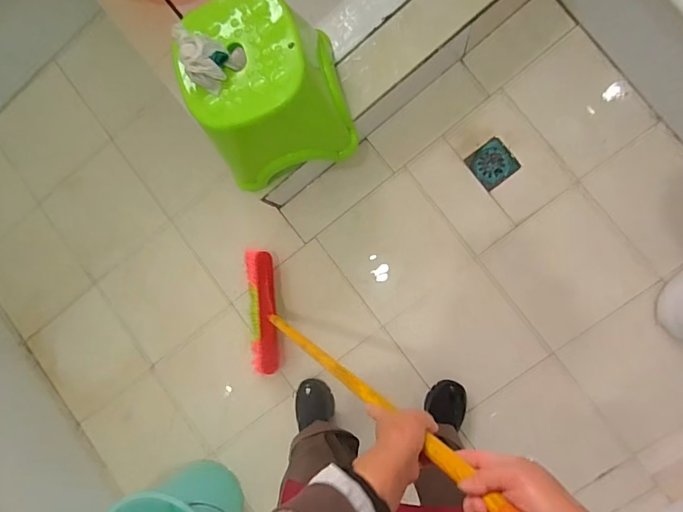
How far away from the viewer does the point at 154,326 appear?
4.230 ft

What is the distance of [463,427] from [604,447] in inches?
13.54

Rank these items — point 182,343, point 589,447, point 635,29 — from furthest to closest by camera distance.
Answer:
point 182,343
point 589,447
point 635,29

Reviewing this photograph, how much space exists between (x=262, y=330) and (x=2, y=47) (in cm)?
111.0

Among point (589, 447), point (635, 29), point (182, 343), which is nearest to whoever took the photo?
point (635, 29)

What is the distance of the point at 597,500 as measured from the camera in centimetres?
105.6

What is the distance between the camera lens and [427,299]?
1161mm

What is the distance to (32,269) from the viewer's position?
132.4 centimetres

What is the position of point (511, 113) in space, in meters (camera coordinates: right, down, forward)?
(0.431, -0.361, 1.141)

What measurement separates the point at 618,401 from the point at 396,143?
0.855 meters

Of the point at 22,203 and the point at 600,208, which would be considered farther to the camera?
the point at 22,203

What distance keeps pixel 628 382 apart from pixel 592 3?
901 mm

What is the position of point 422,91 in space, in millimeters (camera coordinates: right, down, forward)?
(209, -428, 1173)

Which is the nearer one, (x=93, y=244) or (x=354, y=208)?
(x=354, y=208)

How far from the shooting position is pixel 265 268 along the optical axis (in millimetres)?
1121

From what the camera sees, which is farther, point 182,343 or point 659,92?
point 182,343

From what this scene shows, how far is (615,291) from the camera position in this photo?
3.586ft

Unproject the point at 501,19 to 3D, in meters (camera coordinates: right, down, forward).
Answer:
(0.395, -0.585, 1.121)

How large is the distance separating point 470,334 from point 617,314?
1.173ft

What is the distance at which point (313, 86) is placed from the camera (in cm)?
86.8

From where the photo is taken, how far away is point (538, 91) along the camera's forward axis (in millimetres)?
1123

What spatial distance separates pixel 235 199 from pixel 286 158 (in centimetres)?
29.9

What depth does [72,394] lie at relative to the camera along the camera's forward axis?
1.276m
